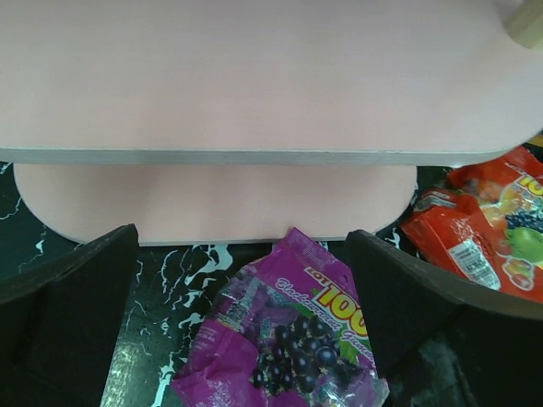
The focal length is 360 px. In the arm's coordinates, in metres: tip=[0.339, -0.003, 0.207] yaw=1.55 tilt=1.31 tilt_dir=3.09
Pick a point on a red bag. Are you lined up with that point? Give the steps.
Red bag: at (478, 229)
Where the gripper would land, going straight down: (218, 294)
Offset right in the image ≈ 0.234 m
Offset up in the image ≈ 0.061 m
Image right, in the arm's axes = (cos(yaw), sin(yaw)) = (cos(1.55), sin(1.55)) = (0.021, 1.000)
Image up, in the arm's axes = (-sin(yaw), cos(yaw)) = (-1.000, 0.021)
Move = offset right · image right + offset up · image up = 0.234 · (0.021, 1.000) + 0.061 · (-1.000, 0.021) = (-0.056, 0.235) m
New position = tip + move = (0.339, -0.003) + (-0.056, 0.235) = (0.283, 0.232) m
Length of the move = √((-0.056)² + 0.235²) = 0.242 m
Lined up (within 0.02 m)? 0.242 ≥ 0.02, so no
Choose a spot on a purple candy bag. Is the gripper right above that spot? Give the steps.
Purple candy bag: at (281, 340)
Where the gripper would land, going straight down: (218, 294)
Offset right in the image ≈ 0.048 m
Offset up in the image ≈ -0.035 m
Image right, in the arm's axes = (cos(yaw), sin(yaw)) = (cos(1.55), sin(1.55)) = (0.021, 1.000)
Image up, in the arm's axes = (-sin(yaw), cos(yaw)) = (-1.000, 0.021)
Move = offset right · image right + offset up · image up = 0.048 · (0.021, 1.000) + (-0.035) · (-1.000, 0.021) = (0.036, 0.047) m
New position = tip + move = (0.339, -0.003) + (0.036, 0.047) = (0.375, 0.044) m
Length of the move = √(0.036² + 0.047²) = 0.059 m
Lined up (within 0.02 m)? 0.059 ≥ 0.02, so no
